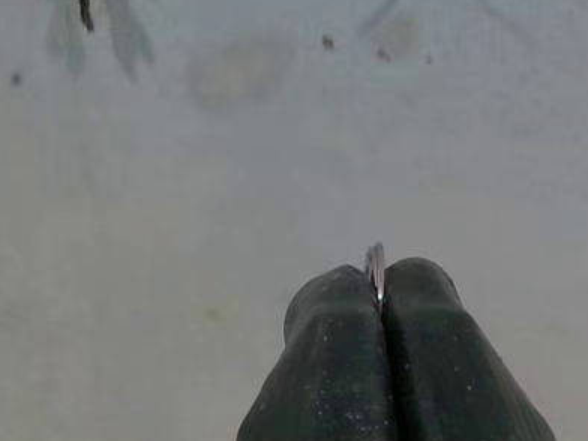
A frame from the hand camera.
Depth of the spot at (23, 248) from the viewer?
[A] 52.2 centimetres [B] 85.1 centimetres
A
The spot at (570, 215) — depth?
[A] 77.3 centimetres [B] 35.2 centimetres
B
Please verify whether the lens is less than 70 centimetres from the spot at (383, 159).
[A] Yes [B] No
A
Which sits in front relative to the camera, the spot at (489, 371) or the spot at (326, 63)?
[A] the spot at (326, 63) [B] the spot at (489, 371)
B
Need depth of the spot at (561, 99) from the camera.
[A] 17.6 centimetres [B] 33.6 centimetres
B
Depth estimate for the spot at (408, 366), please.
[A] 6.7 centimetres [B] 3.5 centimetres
A
